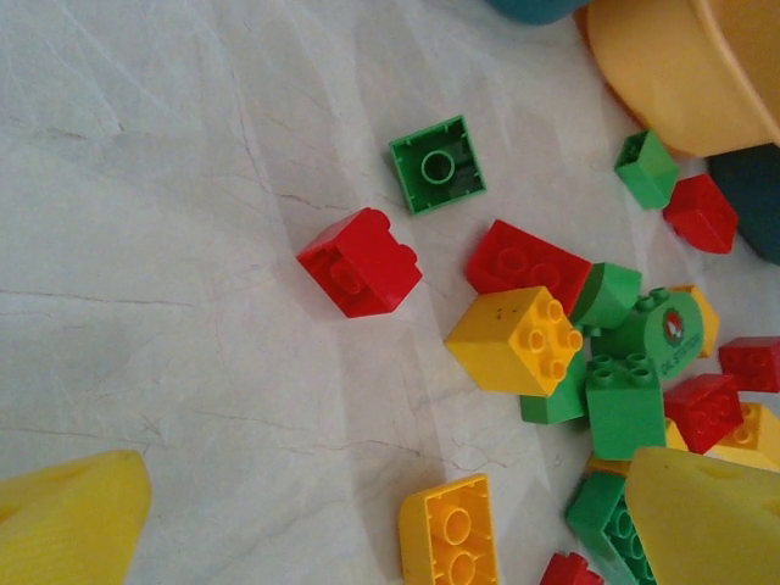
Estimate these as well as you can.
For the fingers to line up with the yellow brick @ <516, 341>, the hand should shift 4.9 centimetres to the right.
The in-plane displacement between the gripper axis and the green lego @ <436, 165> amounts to 2.2 centimetres to the right and 3.4 centimetres up.
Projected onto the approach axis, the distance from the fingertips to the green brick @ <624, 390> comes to 10.6 centimetres.
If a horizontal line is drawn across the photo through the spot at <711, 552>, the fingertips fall above it.
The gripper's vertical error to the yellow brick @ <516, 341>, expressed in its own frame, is 2.3 centimetres down.
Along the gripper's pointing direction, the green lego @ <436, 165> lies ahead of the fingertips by 13.3 centimetres.
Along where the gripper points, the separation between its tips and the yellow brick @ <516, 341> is 8.6 centimetres.
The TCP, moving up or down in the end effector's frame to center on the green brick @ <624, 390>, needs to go 6.2 centimetres down.
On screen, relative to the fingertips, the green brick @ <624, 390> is higher.
